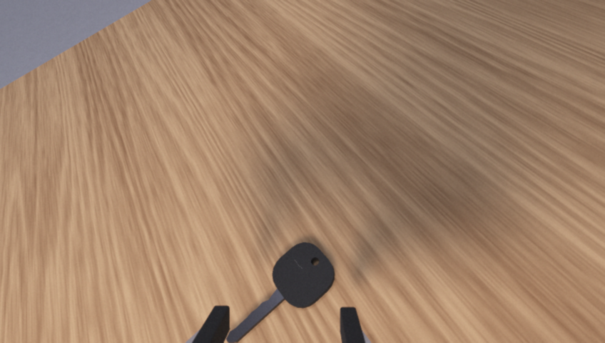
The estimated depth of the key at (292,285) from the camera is 0.15 meters.
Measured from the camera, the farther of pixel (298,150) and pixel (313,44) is pixel (313,44).
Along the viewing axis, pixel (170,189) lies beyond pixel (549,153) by 0.06 meters.
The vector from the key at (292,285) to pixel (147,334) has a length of 0.08 meters.
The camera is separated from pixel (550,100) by 0.17 meters.
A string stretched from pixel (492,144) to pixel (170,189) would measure 0.19 meters.
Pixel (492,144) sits 0.17 meters from the camera.
